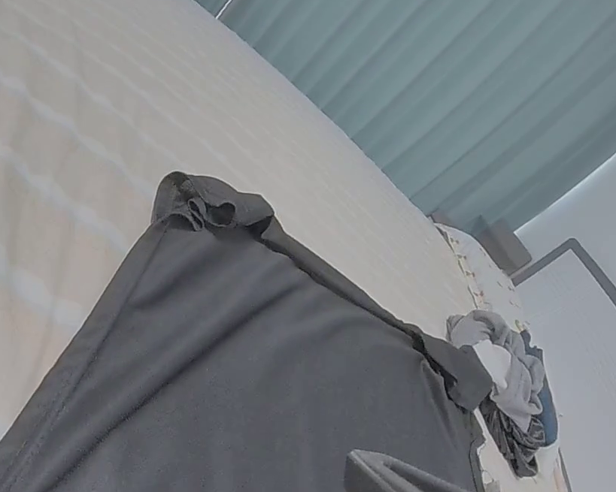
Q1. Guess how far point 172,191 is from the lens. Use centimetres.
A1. 31.2

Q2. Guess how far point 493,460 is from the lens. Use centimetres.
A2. 59.4

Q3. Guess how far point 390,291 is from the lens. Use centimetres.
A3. 60.8

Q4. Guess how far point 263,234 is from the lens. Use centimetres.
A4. 37.5

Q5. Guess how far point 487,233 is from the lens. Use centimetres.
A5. 194.7

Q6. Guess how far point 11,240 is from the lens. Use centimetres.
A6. 16.8

